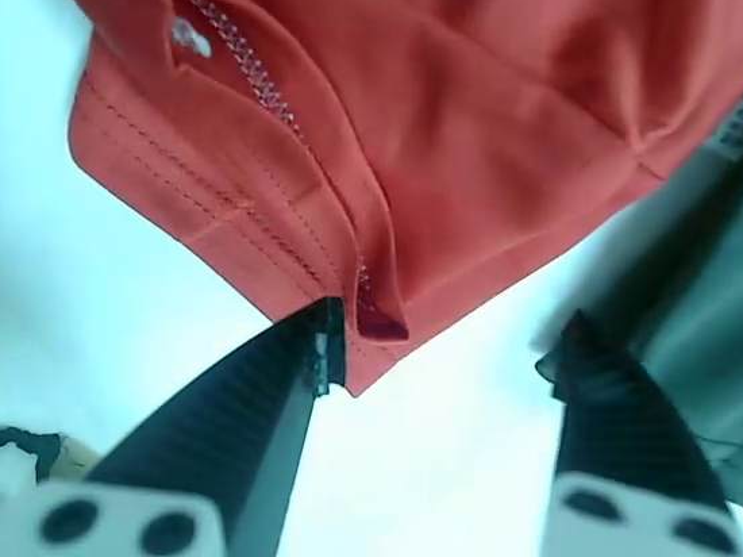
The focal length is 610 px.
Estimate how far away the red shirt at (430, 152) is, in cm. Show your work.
Real size: about 15.2 cm
Edges: (72, 152), (692, 152)
Size in the image = 692 - 72 = 620 px
Depth = focal length * real size / size in the image = 610 * 15.2 / 620 = 15.0 cm
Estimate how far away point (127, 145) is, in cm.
15.1
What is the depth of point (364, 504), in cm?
20.4
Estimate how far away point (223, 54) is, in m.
0.135
